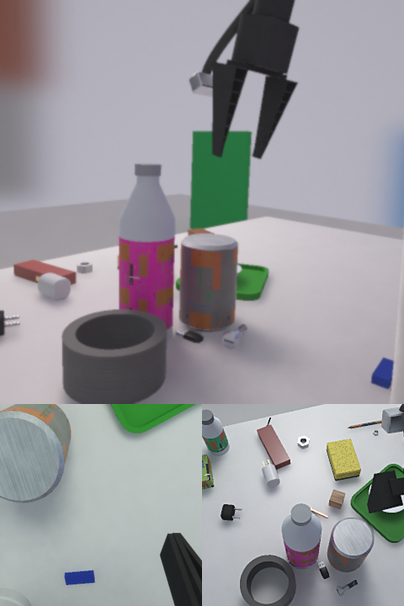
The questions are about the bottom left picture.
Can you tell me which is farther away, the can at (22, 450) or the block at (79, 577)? block
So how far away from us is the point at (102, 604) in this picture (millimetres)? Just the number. 423
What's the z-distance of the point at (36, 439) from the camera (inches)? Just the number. 7.4
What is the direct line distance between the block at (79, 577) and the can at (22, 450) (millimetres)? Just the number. 245
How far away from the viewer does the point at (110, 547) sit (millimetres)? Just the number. 372
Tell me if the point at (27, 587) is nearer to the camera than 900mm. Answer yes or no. yes
